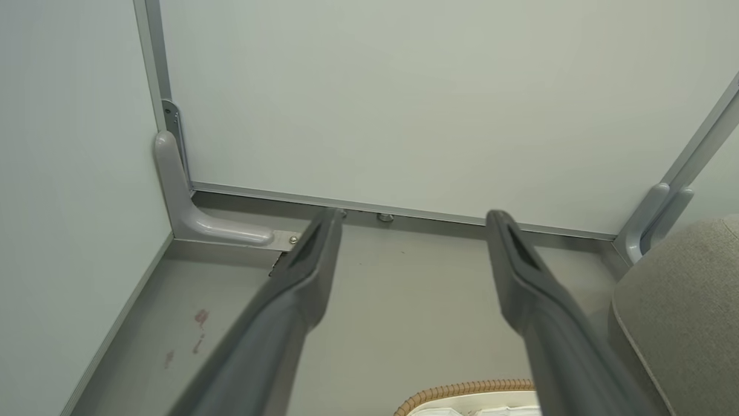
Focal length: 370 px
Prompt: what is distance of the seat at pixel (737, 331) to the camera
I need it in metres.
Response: 0.371 meters

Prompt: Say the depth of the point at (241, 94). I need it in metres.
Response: 0.595 meters

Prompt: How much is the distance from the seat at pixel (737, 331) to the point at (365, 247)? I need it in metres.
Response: 0.586 meters

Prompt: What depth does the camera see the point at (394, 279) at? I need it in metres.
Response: 0.700 meters

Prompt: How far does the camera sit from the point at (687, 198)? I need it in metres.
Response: 0.716 meters

